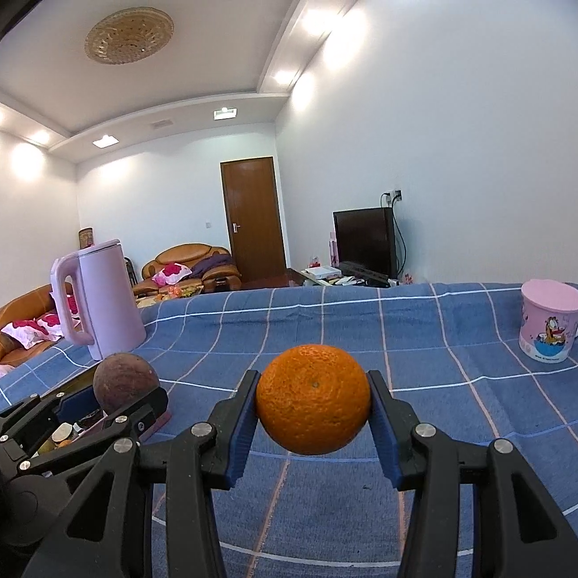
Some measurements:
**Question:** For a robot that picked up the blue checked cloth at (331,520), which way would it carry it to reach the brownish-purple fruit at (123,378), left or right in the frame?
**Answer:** left

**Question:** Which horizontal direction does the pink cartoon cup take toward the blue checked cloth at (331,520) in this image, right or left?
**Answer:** left

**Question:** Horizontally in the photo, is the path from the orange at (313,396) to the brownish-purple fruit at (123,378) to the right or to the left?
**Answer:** left

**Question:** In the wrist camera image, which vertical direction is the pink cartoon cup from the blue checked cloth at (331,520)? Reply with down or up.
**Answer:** up

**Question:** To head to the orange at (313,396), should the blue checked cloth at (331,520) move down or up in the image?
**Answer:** up

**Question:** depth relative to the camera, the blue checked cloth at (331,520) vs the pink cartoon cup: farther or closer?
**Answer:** closer

